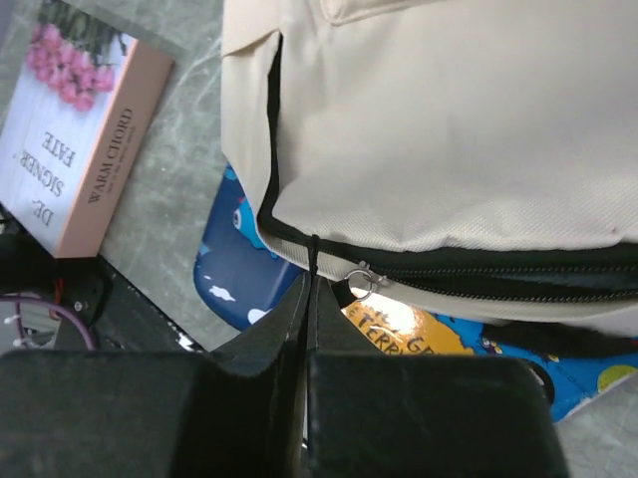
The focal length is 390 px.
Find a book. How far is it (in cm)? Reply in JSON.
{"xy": [90, 87], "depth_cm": 35.4}
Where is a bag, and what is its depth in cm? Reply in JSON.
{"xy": [451, 139], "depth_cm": 20.6}
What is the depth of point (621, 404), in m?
0.213
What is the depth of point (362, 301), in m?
0.254
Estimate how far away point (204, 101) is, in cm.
35.1
